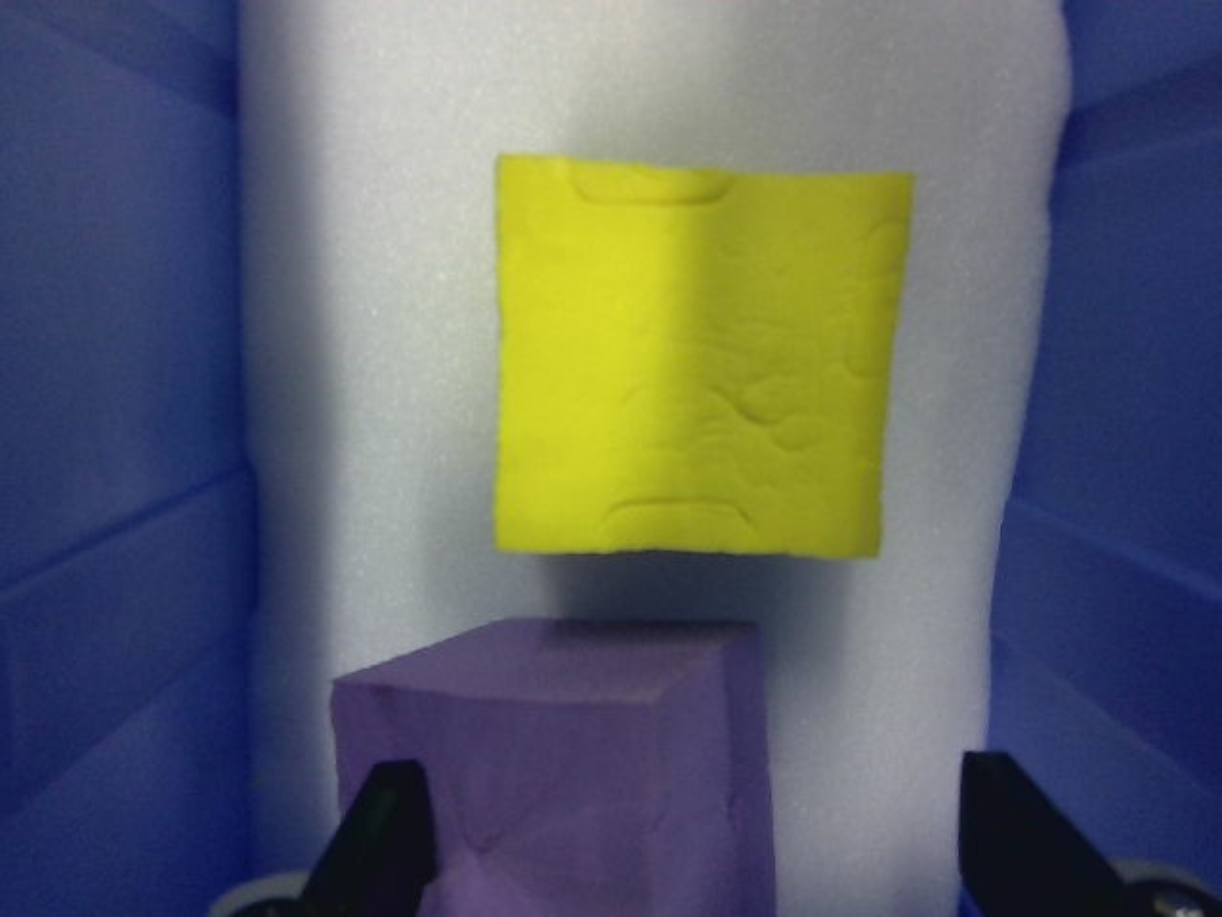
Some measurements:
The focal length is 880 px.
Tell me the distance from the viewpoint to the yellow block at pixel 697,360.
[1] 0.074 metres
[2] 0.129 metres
[2] 0.129 metres
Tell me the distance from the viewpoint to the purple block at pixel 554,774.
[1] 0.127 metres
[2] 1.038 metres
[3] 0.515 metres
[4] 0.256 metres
[1] 0.127 metres
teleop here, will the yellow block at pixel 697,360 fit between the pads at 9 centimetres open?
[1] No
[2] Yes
[2] Yes
